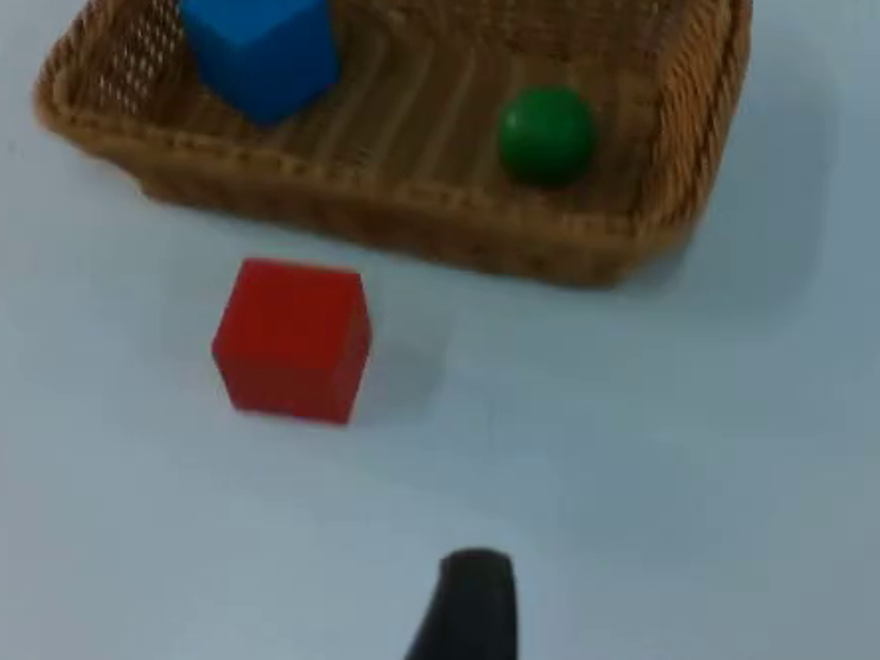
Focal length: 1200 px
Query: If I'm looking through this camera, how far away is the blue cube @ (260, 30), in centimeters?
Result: 54.6 centimeters
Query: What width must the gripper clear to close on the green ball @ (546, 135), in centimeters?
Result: 4.3 centimeters
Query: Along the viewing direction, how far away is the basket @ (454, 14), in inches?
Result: 24.2 inches
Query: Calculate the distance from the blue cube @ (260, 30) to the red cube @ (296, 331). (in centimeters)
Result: 15.7 centimeters
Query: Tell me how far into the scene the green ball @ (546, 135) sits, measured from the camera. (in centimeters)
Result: 52.4 centimeters
